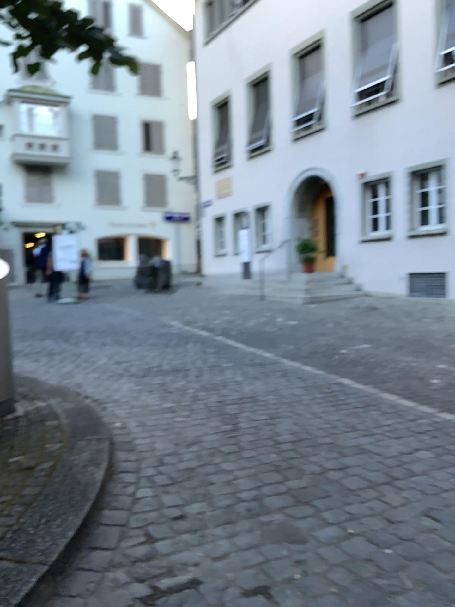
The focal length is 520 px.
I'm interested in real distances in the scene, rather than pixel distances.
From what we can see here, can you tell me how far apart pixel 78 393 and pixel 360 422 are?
2.31m

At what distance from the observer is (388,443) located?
11.9 feet

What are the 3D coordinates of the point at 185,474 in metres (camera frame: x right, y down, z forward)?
(-0.24, 1.02, 2.96)

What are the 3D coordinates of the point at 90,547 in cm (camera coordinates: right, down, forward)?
(-57, 105, 215)

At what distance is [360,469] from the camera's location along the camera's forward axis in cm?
315

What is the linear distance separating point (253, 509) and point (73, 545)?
0.89 metres

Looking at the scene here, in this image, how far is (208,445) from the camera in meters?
3.44

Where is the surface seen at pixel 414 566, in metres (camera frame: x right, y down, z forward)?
(0.79, 1.13, 2.16)

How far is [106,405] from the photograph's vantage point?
4.10 meters

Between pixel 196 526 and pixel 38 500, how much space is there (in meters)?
0.74

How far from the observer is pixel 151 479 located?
2859mm

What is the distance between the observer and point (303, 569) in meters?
2.10

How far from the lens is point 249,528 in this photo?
2.40 metres

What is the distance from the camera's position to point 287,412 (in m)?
4.28

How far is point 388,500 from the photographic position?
108 inches
